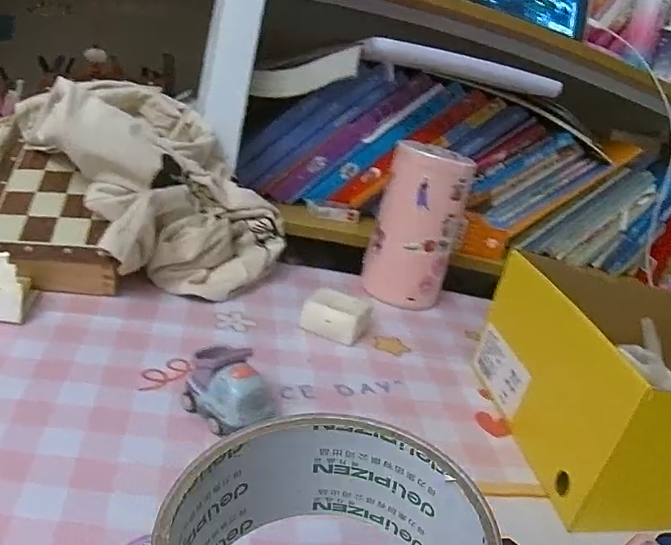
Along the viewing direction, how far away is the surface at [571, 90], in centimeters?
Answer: The camera sees the surface at [571, 90] at a depth of 80.3 centimeters.
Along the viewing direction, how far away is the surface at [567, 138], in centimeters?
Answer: The camera sees the surface at [567, 138] at a depth of 73.8 centimeters.
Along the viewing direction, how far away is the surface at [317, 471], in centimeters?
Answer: The camera sees the surface at [317, 471] at a depth of 15.7 centimeters.
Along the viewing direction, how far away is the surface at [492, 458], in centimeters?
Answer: The camera sees the surface at [492, 458] at a depth of 41.8 centimeters.
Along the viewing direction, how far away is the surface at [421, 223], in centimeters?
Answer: The camera sees the surface at [421, 223] at a depth of 59.5 centimeters.
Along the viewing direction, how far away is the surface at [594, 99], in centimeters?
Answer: The camera sees the surface at [594, 99] at a depth of 82.6 centimeters.
